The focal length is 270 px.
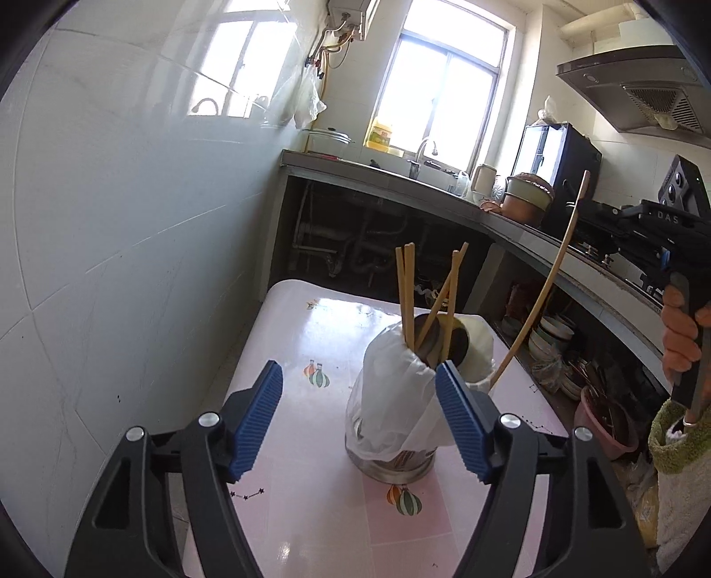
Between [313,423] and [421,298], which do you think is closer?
[313,423]

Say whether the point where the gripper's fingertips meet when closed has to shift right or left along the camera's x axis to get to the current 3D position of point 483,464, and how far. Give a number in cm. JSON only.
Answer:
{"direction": "right", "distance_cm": 3.9}

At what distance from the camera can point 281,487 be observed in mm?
223

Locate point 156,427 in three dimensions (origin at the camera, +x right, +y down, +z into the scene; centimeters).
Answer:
(-45.8, 29.2, 45.3)

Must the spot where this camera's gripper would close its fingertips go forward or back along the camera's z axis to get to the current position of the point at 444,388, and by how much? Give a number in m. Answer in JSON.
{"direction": "back", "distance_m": 0.021}

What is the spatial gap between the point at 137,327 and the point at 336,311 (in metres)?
0.403

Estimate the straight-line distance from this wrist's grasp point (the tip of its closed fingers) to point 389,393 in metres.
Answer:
0.092

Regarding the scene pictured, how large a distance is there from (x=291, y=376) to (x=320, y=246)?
1.415 m

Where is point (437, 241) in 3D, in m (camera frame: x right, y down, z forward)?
(0.473, -0.340, 1.518)

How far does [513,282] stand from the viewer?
1.051 m

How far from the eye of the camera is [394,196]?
112.6 centimetres

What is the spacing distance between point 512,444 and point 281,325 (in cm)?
44.9

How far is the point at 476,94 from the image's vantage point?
1396 mm

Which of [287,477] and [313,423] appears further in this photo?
[313,423]

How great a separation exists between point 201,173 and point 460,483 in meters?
0.708

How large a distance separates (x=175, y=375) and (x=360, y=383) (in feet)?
1.795

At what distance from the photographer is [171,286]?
478 millimetres

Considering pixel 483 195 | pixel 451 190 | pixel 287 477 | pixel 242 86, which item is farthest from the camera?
pixel 451 190

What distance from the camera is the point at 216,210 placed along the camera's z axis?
61.1 cm

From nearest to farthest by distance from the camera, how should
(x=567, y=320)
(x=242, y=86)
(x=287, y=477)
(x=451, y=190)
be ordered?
(x=287, y=477), (x=242, y=86), (x=567, y=320), (x=451, y=190)

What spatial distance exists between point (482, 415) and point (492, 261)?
1.154 meters

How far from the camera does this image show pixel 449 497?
0.251m

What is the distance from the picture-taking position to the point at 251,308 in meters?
1.247

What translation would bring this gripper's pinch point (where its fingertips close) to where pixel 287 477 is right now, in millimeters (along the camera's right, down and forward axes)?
(-71, 152, 106)

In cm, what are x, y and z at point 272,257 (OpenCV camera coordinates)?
(-40.5, -20.7, 127.6)

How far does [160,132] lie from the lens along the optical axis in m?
0.283
